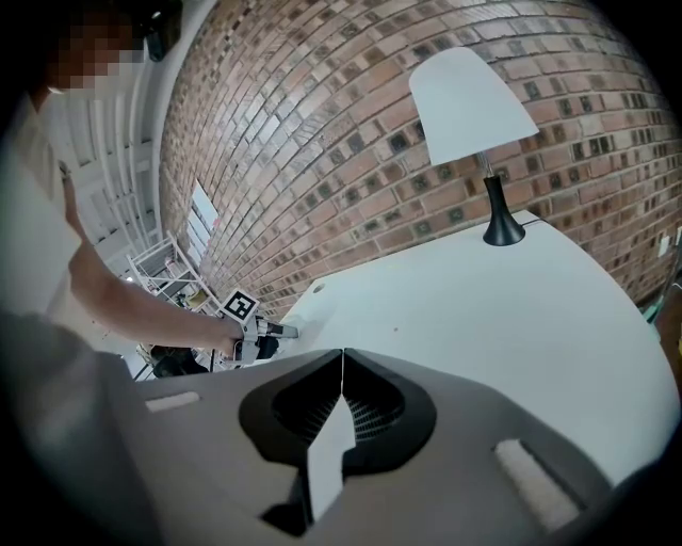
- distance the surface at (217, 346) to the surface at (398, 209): 56.2 centimeters
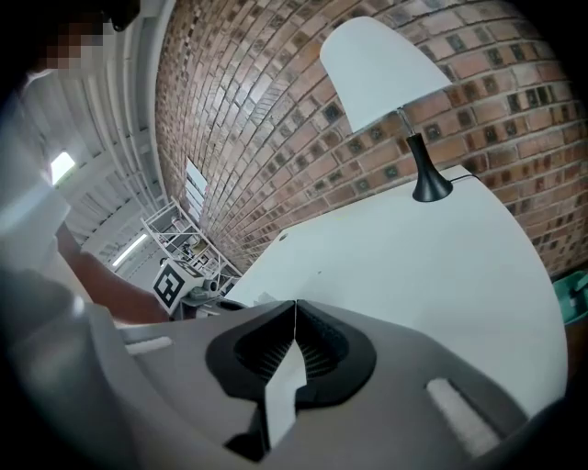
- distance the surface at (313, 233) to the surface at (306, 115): 39.7 centimeters
